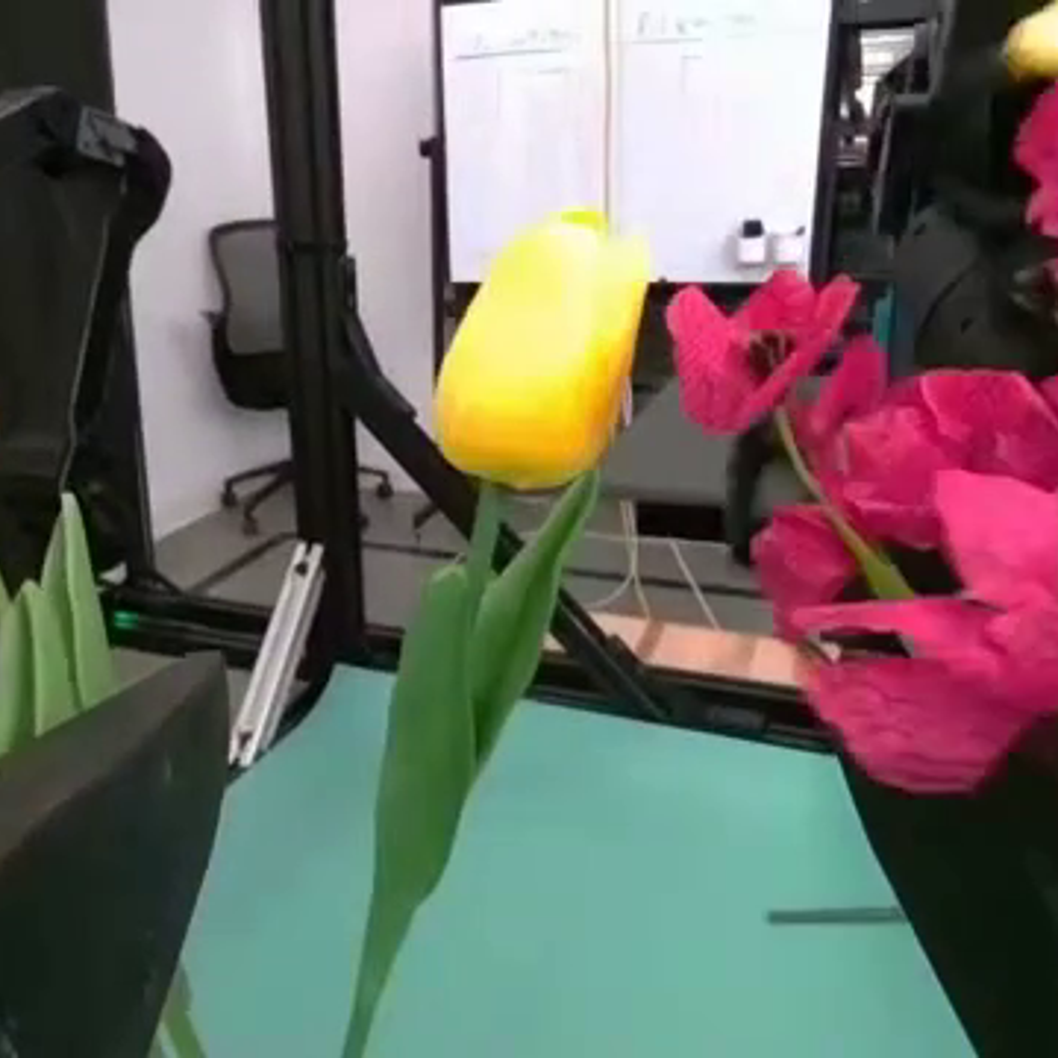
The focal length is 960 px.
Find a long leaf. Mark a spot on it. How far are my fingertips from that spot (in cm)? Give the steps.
Where the fingertips would meet: at (554, 689), depth ≈ 10.9 cm
Long leaf: at (427, 774), depth ≈ 17.1 cm
Forward = object depth − fingertip depth = 17.1 − 10.9 = 6.2 cm
Right of the fingertips ≈ -1.7 cm
Down from the fingertips ≈ 2.6 cm
Total distance = √(forward² + right² + down²) = √(6.2² + (-1.7)² + 2.6²) = 6.9 cm
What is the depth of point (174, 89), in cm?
296.7
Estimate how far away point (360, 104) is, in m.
3.12
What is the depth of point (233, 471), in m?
3.62
